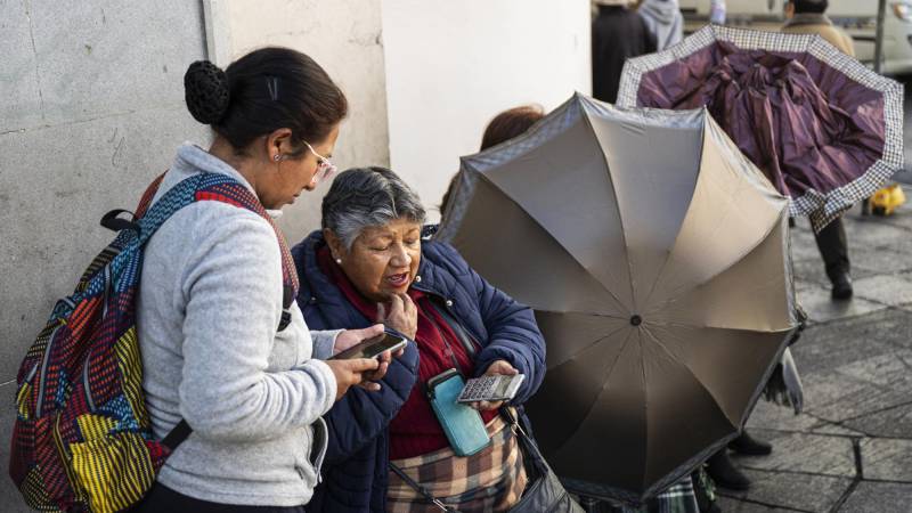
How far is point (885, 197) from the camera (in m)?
8.469
